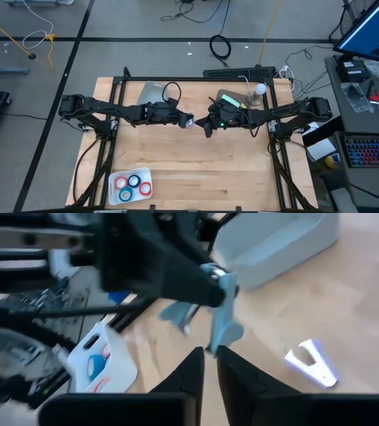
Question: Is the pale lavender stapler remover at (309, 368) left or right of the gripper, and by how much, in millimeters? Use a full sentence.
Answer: Measured left/right from the fingertips, the pale lavender stapler remover at (309, 368) sits 129 millimeters to the right.

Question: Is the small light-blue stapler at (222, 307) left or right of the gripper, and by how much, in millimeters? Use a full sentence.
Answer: Measured left/right from the fingertips, the small light-blue stapler at (222, 307) sits 8 millimeters to the right.

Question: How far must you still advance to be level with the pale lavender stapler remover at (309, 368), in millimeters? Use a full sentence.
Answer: Projected onto the approach axis, the distance from the fingertips to the pale lavender stapler remover at (309, 368) comes to 95 millimeters.

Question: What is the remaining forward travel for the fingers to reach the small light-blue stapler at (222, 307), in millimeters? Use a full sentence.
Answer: Ignoring sideways offset, the small light-blue stapler at (222, 307) is ahead of the fingertips along the gripper's axis by 11 millimeters.

